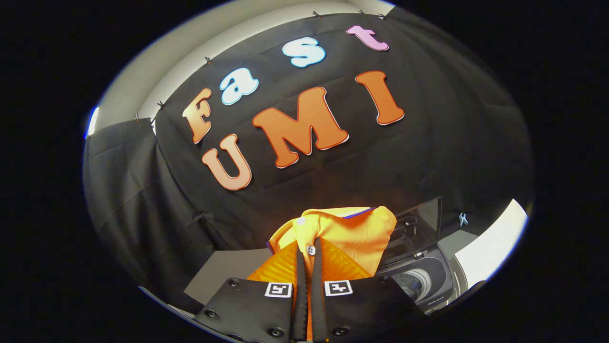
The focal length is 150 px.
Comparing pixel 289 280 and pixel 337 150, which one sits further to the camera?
pixel 337 150

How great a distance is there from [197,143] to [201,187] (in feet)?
1.090

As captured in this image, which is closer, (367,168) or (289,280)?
(289,280)

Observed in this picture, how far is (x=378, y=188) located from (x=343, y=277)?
0.733 metres

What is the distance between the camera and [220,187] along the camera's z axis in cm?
79.9

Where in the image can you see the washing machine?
(428,280)

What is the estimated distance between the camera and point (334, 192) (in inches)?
29.57

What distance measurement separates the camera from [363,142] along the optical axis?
663 millimetres

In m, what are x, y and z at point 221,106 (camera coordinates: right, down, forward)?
(-0.474, -0.421, 0.657)

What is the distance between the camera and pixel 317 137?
0.668m

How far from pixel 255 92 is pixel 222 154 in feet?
1.349

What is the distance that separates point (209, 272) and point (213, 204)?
0.601 meters

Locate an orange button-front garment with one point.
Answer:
(347, 233)

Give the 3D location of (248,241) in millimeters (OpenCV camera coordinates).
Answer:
(-428, 541, 920)

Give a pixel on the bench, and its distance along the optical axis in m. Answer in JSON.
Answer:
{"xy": [223, 276], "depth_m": 0.314}

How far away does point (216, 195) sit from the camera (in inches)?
32.23

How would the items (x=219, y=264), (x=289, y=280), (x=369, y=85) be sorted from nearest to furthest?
(x=289, y=280)
(x=219, y=264)
(x=369, y=85)

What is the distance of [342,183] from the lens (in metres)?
0.733

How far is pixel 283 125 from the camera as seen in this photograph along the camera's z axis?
2.159ft

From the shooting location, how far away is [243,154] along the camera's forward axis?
719 mm
